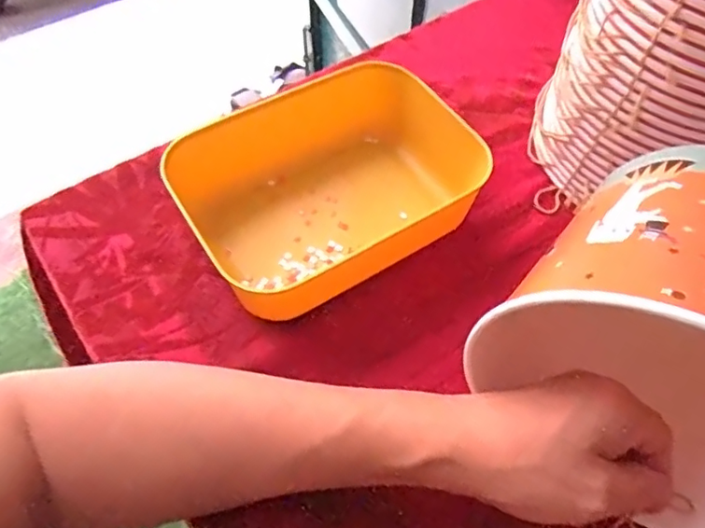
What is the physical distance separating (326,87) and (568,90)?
170mm

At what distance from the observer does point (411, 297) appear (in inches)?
15.31

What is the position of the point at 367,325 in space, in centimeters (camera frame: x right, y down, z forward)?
(1.0, 4.2, 38.6)

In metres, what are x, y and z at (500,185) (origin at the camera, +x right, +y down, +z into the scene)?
(0.113, -0.060, 0.424)

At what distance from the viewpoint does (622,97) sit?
33.2 cm

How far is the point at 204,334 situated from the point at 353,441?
147mm

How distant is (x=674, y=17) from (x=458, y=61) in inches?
9.34

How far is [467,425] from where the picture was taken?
0.834 feet

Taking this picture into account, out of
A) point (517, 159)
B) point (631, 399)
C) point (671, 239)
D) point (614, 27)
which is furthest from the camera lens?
point (517, 159)

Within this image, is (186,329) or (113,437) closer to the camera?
(113,437)

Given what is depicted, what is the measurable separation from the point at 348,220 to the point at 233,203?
3.28 inches

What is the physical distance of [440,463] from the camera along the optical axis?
24.8 cm

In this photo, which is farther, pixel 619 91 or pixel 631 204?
pixel 619 91

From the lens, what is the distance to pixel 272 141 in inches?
16.33

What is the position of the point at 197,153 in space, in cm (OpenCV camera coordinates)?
(-10.4, -7.4, 38.3)

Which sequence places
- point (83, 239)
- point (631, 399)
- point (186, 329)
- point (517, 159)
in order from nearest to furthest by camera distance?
point (631, 399), point (186, 329), point (83, 239), point (517, 159)

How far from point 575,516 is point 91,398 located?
0.227 m

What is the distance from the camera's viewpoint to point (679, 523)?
11.12 inches

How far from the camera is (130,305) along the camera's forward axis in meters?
0.372

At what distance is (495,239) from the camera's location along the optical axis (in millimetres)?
399

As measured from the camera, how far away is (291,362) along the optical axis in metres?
0.374

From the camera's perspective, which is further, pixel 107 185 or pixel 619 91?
pixel 107 185

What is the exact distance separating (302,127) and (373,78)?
0.063 m
